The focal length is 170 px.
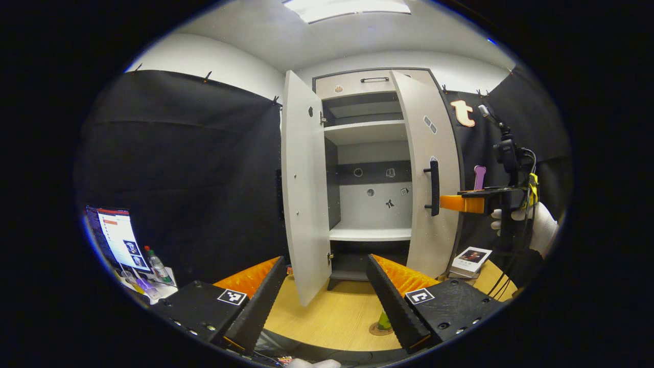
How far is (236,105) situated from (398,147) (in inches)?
41.35

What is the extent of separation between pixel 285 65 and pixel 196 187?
6.079ft

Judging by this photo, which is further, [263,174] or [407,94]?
[263,174]

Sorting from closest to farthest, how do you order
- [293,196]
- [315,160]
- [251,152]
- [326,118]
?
[293,196] < [315,160] < [326,118] < [251,152]

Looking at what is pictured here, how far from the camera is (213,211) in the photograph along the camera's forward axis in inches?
30.66

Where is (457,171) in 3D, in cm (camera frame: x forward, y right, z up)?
(44.0, 43.1, 5.8)

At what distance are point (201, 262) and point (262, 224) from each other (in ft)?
1.853

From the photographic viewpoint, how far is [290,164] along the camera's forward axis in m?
0.378

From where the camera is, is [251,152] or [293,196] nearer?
[293,196]

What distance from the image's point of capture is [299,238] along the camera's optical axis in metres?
0.392

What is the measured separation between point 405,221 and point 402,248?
0.629 feet

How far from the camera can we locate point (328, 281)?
26.49 inches

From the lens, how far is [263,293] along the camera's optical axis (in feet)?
0.279

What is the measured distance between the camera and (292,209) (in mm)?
373

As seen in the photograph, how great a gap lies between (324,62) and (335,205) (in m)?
1.898

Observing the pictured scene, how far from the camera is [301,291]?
1.205 ft

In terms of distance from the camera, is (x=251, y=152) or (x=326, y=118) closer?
(x=326, y=118)

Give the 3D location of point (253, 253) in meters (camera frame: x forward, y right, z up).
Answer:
(0.987, -0.542, -0.532)

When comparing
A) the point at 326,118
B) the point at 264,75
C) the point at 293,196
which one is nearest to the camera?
the point at 293,196

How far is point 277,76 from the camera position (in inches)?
59.52

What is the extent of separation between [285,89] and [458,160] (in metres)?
0.600

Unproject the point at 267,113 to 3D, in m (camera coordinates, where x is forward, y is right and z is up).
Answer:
(1.102, -0.483, 0.649)

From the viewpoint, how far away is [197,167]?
2.240ft
